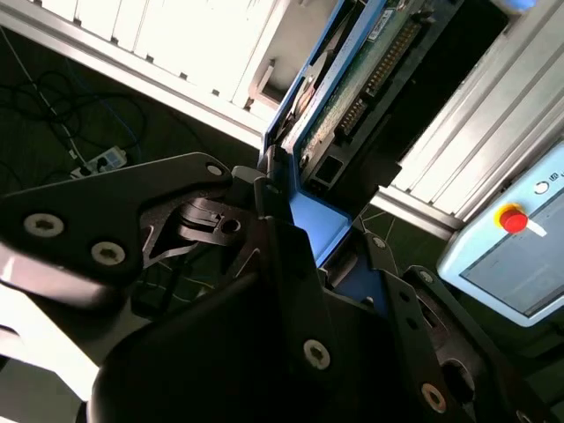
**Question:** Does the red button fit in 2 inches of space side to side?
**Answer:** Yes

